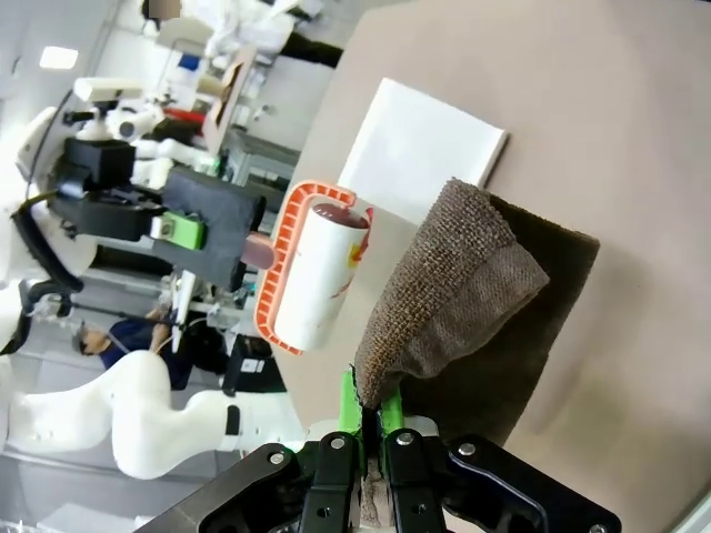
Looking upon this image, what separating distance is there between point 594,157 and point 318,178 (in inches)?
18.29

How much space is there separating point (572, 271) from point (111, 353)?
8.945 feet

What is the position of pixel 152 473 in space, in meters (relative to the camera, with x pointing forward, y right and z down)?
(0.517, -0.309, 0.303)

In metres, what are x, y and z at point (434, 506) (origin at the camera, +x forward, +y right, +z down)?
(0.078, 0.018, 0.051)

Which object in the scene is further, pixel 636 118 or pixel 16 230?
pixel 16 230

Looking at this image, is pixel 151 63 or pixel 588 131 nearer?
pixel 588 131

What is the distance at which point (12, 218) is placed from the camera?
26.7cm

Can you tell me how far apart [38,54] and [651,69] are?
12.925 feet

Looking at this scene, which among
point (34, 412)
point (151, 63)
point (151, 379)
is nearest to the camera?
point (34, 412)

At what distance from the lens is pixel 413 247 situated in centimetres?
12.1

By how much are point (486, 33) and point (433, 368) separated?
37.9cm

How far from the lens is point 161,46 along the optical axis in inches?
169.57

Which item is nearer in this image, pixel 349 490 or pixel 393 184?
pixel 349 490

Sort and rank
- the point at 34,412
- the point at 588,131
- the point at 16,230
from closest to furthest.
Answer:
the point at 588,131 < the point at 16,230 < the point at 34,412

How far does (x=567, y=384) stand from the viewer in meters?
0.23

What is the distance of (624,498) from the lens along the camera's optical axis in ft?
0.57

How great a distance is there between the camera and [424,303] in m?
0.12

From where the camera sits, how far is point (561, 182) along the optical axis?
0.26 metres

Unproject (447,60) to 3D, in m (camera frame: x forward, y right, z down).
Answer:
(0.405, 0.103, -0.240)

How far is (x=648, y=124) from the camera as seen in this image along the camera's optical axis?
0.672 ft

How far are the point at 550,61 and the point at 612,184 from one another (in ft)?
0.43

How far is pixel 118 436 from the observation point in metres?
0.53

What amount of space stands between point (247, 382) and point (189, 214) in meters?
1.85
